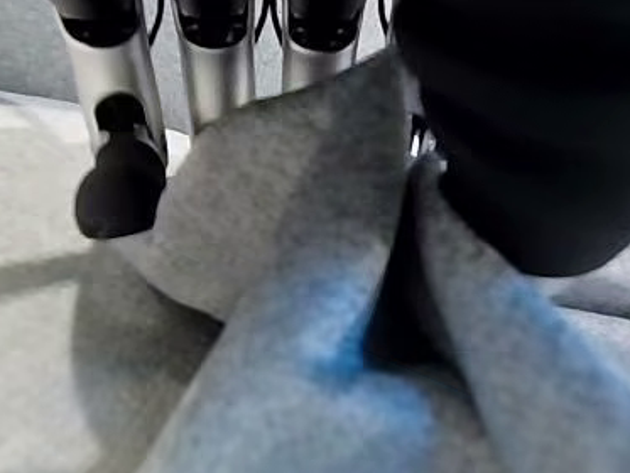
the point at <306, 124> depth: 100 millimeters
the point at <385, 213> ↔ the point at <306, 124> distance: 23 millimeters
lens-to-point at <355, 66> distance: 101 millimeters
closest to lens, the point at <385, 213> or the point at <320, 468>: The point at <320, 468>
the point at <264, 389> z distance from camera: 71 millimeters
the point at <443, 399> depth (from camera): 75 millimeters
the point at <68, 434> depth value: 86 millimeters
